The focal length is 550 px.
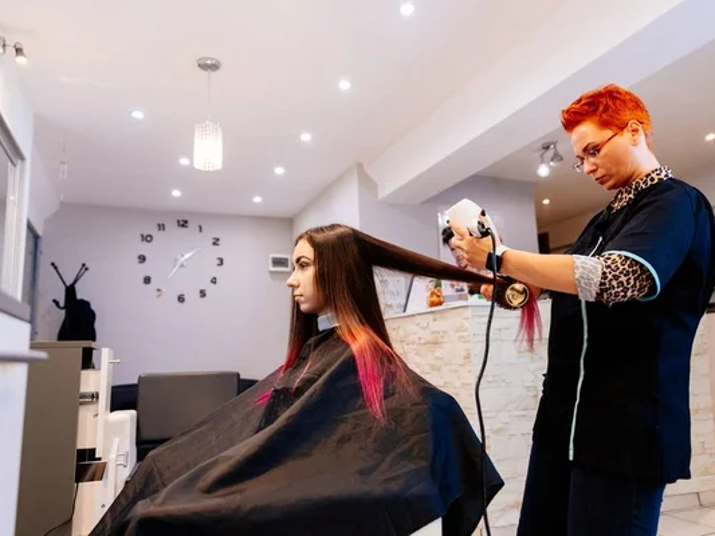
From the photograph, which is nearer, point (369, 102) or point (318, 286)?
point (318, 286)

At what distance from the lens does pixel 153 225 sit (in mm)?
6369

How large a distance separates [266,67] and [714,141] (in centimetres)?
361

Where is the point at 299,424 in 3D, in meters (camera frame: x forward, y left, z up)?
(1.05, 0.11, -0.30)

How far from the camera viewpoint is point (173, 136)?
13.9 ft

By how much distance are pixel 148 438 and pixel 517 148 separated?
9.84 ft

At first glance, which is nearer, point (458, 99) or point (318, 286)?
point (318, 286)

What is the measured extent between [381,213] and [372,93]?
4.66 feet

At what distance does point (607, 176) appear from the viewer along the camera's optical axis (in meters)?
1.15

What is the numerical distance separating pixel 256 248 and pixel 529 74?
440cm

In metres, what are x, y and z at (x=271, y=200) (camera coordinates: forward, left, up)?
(6.09, 0.95, 0.75)

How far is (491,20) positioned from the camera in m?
2.94

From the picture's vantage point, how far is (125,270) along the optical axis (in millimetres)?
6189

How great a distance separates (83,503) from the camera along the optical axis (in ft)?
6.70

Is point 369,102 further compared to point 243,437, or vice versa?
point 369,102

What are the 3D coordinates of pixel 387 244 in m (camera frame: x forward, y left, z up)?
(1.37, -0.07, 0.06)

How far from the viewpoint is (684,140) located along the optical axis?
14.6ft

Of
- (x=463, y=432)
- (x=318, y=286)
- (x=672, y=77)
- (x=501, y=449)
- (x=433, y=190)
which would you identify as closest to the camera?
(x=463, y=432)

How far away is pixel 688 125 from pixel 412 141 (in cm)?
206

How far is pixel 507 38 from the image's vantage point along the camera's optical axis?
3.10 meters

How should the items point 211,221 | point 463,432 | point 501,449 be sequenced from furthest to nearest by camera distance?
point 211,221 > point 501,449 > point 463,432

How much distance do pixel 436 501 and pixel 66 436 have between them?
1.62 meters

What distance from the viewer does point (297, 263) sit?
1.40 meters
